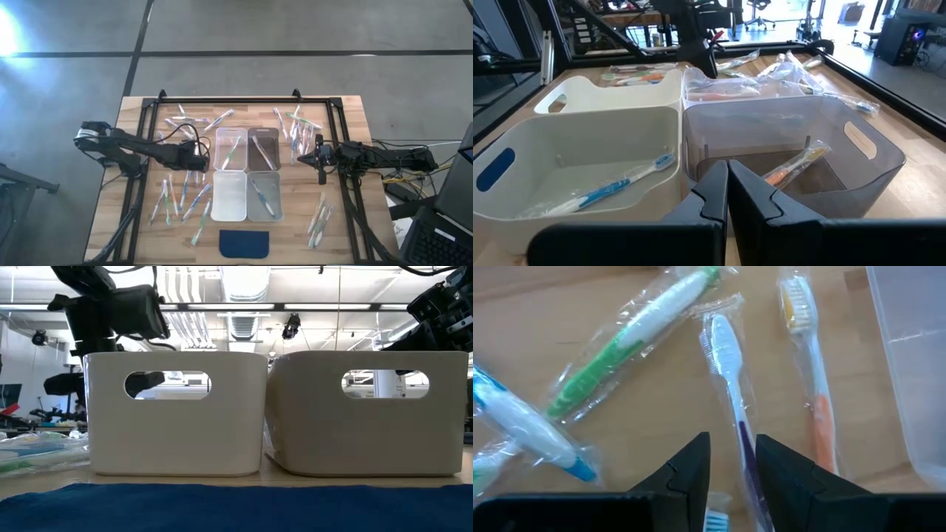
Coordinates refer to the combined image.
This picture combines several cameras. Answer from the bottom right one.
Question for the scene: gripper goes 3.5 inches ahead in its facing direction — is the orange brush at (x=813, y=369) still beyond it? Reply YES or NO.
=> NO
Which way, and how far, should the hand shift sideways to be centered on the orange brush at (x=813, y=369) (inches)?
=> About 2.0 inches to the right, I think.
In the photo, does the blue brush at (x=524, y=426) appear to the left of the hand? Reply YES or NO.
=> YES
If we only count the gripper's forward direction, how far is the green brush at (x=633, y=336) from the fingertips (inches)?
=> I'd say 1.5 inches.
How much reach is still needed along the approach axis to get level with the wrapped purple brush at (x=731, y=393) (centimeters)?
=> I'd say 3.4 centimeters.
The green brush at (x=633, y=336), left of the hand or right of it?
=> left
